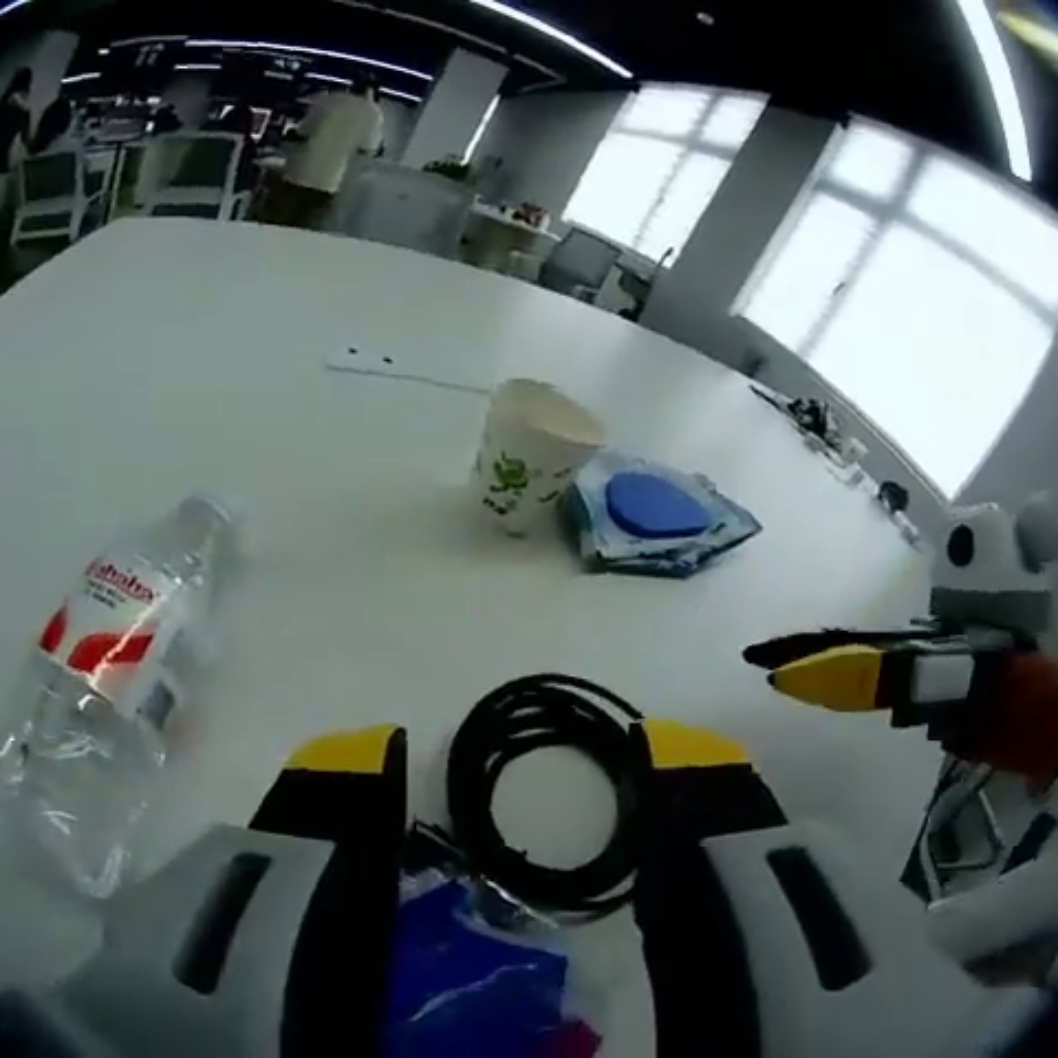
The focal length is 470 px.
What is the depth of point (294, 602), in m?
0.197
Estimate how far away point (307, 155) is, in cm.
167.3
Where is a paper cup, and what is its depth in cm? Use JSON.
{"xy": [532, 455], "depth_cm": 25.6}
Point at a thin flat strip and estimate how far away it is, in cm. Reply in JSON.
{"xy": [395, 364], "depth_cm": 40.8}
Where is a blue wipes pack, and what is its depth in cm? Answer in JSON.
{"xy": [655, 514], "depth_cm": 36.3}
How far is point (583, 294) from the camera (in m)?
2.632
